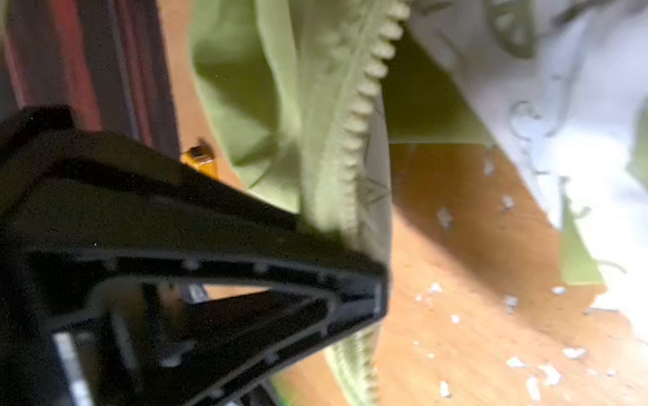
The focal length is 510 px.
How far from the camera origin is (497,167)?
0.175 metres

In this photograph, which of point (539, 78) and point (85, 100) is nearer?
point (539, 78)

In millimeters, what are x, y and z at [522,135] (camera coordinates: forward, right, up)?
(154, 62, 19)

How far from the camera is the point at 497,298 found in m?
0.187

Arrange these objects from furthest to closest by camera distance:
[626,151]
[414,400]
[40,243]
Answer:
[414,400] → [626,151] → [40,243]

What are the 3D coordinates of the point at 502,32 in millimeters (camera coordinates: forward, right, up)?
(153, 55, 49)

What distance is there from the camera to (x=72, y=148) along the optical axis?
11.2 centimetres

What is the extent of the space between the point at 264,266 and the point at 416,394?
0.568 ft

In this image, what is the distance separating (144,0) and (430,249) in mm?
542

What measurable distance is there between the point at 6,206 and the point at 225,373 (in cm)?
5.5

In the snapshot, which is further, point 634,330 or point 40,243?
point 634,330

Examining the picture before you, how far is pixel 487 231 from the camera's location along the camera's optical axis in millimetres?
185

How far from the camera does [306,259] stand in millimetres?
109

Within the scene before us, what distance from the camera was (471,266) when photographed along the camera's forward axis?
0.196m

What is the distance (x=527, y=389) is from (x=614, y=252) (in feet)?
0.272

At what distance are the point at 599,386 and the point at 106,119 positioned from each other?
618mm

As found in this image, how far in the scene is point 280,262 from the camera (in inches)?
4.18

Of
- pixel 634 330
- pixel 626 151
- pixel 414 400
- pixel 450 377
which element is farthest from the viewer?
pixel 414 400

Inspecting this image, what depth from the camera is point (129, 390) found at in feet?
0.374

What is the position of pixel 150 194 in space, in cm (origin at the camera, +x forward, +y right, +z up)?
(11.1, -3.7, 0.2)

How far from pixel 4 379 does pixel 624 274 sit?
0.135m

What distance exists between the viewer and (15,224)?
3.55 inches
